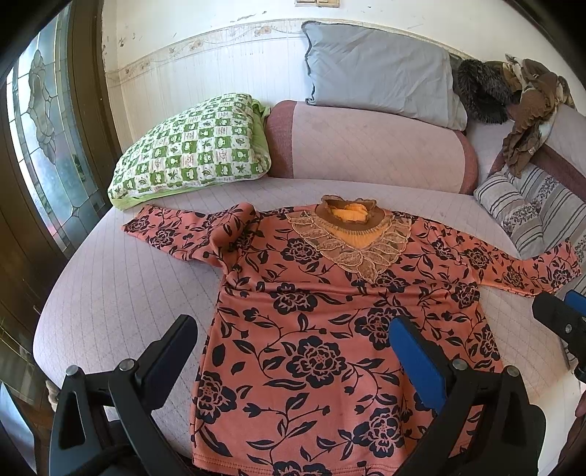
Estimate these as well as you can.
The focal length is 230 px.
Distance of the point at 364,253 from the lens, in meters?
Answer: 0.399 m
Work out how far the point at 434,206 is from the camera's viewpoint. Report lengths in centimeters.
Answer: 54.1 cm
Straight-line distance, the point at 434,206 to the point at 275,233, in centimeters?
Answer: 45.9 cm
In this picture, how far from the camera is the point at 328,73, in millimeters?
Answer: 593 mm
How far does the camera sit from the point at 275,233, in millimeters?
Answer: 444 mm
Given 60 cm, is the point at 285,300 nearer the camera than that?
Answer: yep
